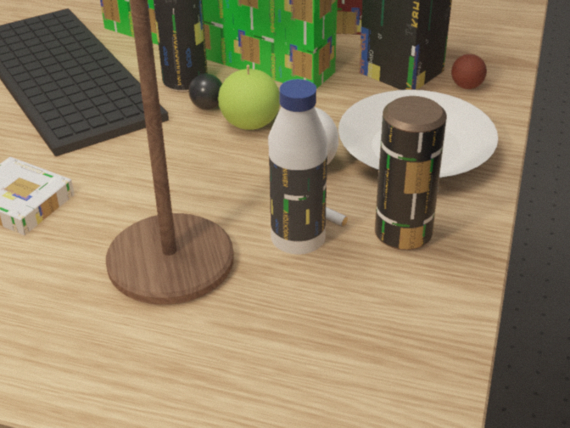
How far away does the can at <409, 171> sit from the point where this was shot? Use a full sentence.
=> In camera coordinates, the can at <409, 171> has a depth of 73.1 centimetres.
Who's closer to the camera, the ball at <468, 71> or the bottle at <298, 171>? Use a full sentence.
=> Comparing the ball at <468, 71> and the bottle at <298, 171>, the smaller distance from the camera belongs to the bottle.
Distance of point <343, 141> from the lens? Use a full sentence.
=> From the lens, point <343, 141> is about 88.8 centimetres away.
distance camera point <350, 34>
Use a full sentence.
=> The distance from the camera to point <350, 34> is 111.5 centimetres.
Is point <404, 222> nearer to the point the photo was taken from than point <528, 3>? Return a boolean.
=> true
